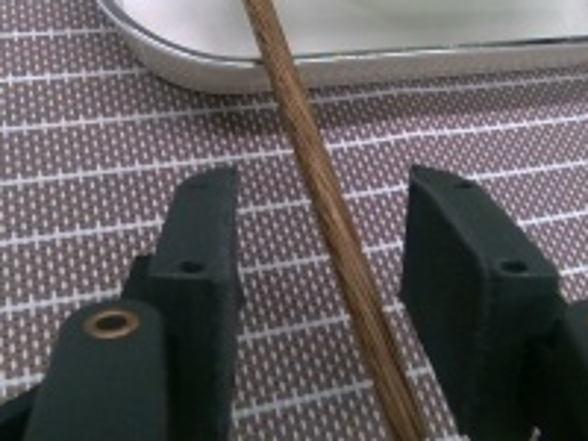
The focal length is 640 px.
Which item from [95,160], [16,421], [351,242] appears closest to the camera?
[16,421]

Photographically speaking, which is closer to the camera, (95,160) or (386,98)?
(95,160)

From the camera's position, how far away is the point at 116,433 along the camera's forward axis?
0.055 metres

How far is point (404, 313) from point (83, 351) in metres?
0.070

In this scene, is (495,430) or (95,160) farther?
(95,160)

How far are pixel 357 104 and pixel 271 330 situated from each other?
2.34 inches

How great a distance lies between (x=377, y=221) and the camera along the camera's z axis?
136mm

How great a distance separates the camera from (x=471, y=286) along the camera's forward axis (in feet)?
0.258

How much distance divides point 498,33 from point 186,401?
0.135m

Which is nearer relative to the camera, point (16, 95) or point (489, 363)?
point (489, 363)

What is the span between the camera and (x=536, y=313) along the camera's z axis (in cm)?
7.6

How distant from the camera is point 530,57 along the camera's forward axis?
0.502 ft

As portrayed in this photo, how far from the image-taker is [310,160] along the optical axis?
0.342 feet

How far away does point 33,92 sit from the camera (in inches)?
5.14

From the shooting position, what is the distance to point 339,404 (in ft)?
0.379

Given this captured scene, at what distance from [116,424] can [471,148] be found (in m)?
0.116

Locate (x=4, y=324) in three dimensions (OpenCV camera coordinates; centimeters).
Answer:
(-5.0, 1.8, 10.8)

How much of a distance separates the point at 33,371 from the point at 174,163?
0.160 feet

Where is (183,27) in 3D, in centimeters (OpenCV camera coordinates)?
(-2.6, -4.5, 14.5)

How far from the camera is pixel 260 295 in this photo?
0.399 feet

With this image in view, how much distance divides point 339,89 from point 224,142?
3.2cm

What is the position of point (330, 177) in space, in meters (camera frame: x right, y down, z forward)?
(0.006, -0.007, 0.109)

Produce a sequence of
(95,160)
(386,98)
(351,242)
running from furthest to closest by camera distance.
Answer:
(386,98) → (95,160) → (351,242)
